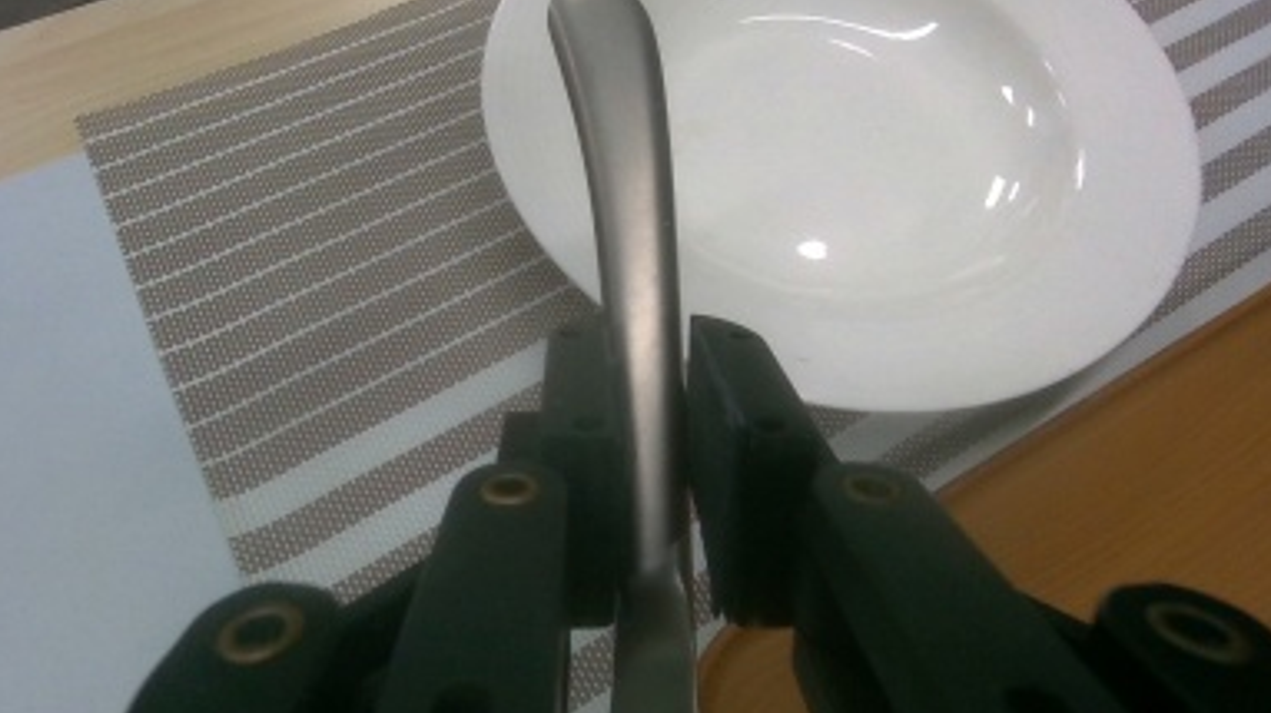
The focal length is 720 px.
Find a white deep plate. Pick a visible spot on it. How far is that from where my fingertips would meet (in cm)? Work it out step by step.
Where the fingertips would meet: at (642, 379), depth ≈ 11.4 cm
White deep plate: at (874, 147), depth ≈ 23.9 cm
Ahead = object depth − fingertip depth = 23.9 − 11.4 = 12.5 cm
Right of the fingertips ≈ 8.8 cm
Down from the fingertips ≈ -6.9 cm
Distance = √(ahead² + right² + down²) = √(12.5² + 8.8² + (-6.9)²) = 16.8 cm
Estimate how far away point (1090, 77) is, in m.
0.224
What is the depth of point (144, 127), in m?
0.241
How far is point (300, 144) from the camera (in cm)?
24.1
